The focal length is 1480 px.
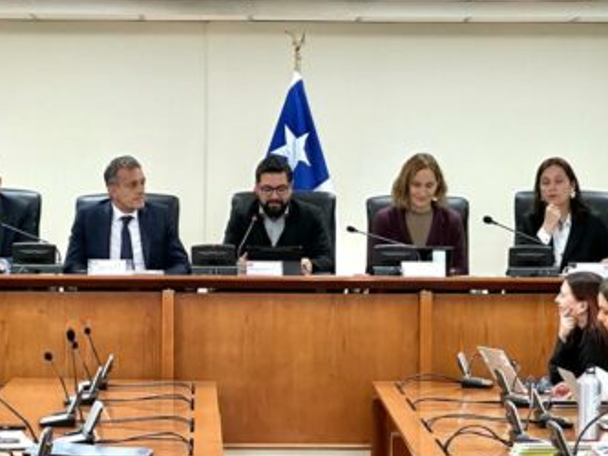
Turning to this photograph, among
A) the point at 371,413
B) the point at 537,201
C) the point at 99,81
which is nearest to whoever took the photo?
the point at 371,413

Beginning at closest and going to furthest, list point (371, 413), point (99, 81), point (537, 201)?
point (371, 413)
point (537, 201)
point (99, 81)

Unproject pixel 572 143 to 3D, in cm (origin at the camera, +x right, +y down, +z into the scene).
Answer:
(197, -62, 1095)

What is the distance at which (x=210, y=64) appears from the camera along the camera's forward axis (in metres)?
10.7

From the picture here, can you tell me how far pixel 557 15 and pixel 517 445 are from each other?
6.59 metres

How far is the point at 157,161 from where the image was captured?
35.3 ft

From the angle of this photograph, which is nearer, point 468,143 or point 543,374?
point 543,374

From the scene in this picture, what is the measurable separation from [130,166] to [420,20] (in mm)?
4183

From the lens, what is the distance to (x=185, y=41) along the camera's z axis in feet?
35.2

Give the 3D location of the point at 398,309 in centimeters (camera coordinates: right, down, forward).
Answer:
(39, 33, 605)

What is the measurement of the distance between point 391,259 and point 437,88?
175 inches

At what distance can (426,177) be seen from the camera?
751cm

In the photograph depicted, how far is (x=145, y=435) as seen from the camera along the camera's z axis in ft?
14.7

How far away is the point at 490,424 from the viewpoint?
484cm

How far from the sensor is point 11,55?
35.1ft

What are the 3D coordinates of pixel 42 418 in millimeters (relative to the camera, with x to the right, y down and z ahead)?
(-847, 618, 4762)

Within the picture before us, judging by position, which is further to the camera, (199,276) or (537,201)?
(537,201)

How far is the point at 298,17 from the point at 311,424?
492cm

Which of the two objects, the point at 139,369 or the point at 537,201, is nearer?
the point at 139,369

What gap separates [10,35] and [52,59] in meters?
0.34

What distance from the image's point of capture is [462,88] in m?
10.9

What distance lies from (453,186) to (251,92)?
1645 mm

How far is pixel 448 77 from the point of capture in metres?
10.9
